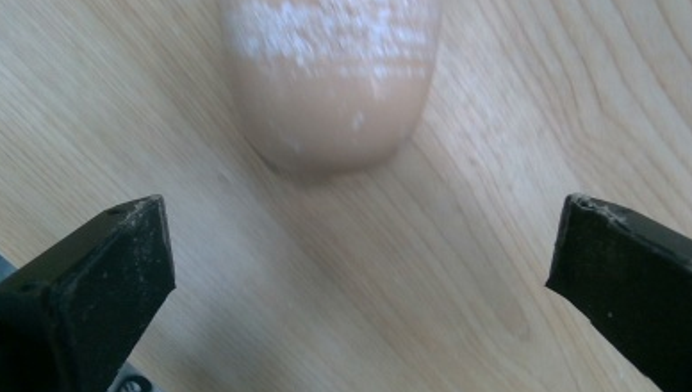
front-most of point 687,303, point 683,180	Point 687,303
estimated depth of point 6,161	12 centimeters
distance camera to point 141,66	12 centimeters
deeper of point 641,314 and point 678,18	Point 678,18
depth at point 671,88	13 centimeters
